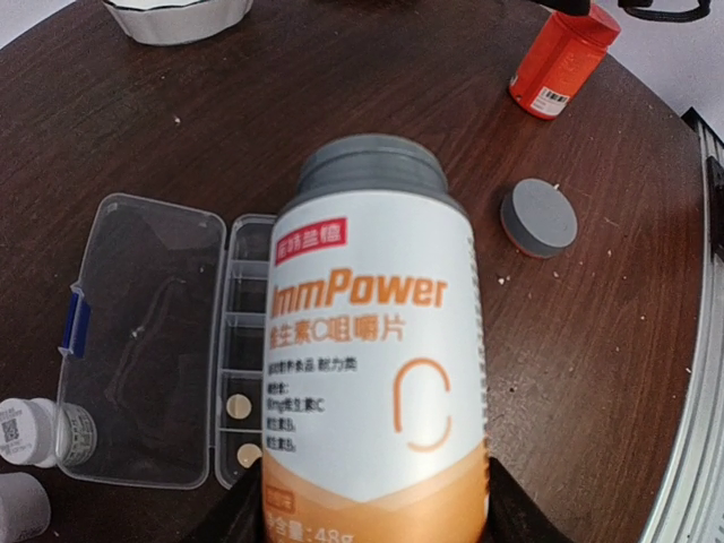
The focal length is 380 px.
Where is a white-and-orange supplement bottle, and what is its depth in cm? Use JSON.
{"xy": [376, 451], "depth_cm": 6.0}
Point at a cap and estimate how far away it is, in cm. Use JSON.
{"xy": [539, 220], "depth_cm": 21.8}
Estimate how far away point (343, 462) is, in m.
0.06
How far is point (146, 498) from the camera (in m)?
0.14
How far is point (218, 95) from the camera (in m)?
0.23
